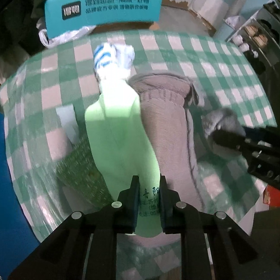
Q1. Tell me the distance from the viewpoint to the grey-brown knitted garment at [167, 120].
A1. roughly 13.3cm

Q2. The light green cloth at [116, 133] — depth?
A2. roughly 13.0cm

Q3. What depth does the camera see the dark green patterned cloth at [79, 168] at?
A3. roughly 14.0cm

